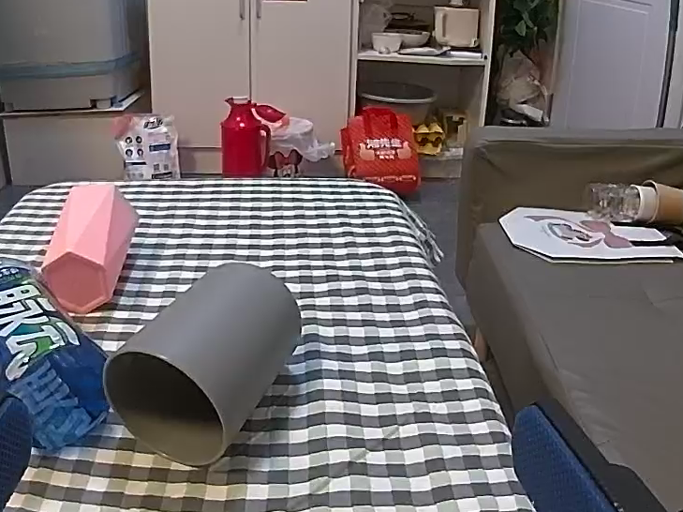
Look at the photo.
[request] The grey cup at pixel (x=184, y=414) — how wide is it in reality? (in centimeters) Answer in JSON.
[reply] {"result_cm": 6.5}
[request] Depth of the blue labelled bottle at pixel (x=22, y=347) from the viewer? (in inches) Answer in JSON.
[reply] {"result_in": 10.0}
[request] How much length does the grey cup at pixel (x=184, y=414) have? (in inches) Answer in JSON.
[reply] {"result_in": 4.5}
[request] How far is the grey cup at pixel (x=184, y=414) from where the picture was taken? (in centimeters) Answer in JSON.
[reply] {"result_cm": 29.7}
